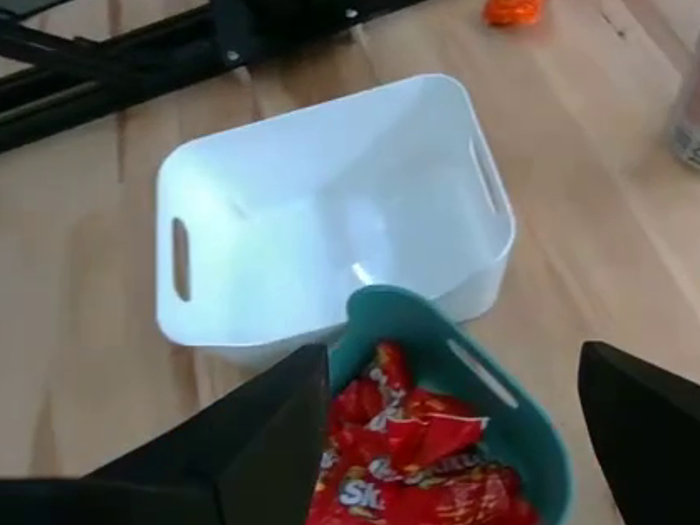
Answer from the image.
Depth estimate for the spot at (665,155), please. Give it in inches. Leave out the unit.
14.1
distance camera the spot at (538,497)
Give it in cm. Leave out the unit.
24.6
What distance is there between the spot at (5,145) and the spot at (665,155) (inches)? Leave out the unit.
21.5
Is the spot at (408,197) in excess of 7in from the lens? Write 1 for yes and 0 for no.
1
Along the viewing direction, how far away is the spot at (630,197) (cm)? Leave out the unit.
35.1
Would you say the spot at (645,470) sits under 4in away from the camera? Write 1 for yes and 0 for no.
1
